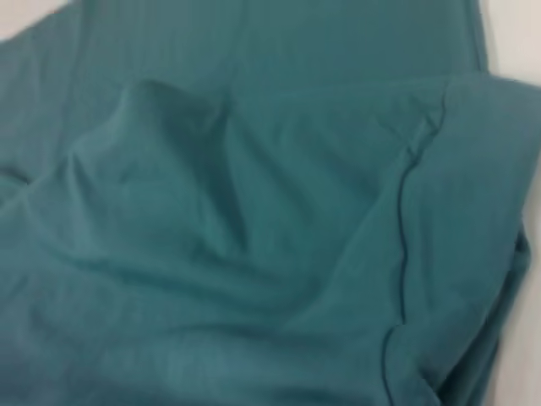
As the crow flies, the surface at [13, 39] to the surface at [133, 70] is 24.3 centimetres.
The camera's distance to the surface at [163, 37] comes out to 42.7 centimetres.
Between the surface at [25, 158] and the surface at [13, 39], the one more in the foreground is the surface at [25, 158].
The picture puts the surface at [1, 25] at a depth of 61.9 centimetres.
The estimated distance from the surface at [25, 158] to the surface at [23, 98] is 8.3 centimetres.
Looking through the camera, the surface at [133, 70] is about 43.3 centimetres away.
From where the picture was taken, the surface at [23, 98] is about 51.8 centimetres away.
